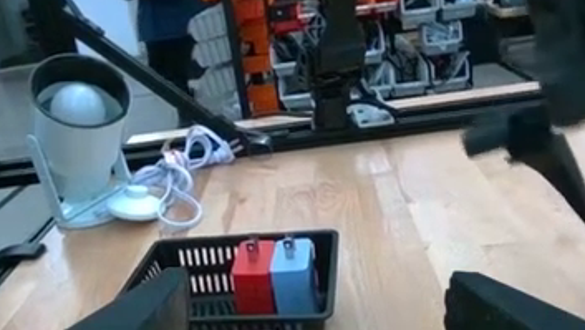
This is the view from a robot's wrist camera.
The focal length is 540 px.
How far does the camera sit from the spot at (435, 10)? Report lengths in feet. Roughly 7.5 feet.
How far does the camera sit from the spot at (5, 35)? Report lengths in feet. Roughly 15.2 feet.
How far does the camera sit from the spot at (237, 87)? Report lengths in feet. Roughly 9.5 feet.
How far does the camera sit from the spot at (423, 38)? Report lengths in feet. Roughly 7.8 feet.
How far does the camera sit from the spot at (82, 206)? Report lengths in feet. Roughly 2.1 feet.
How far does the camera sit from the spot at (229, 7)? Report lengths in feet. Roughly 9.0 feet.
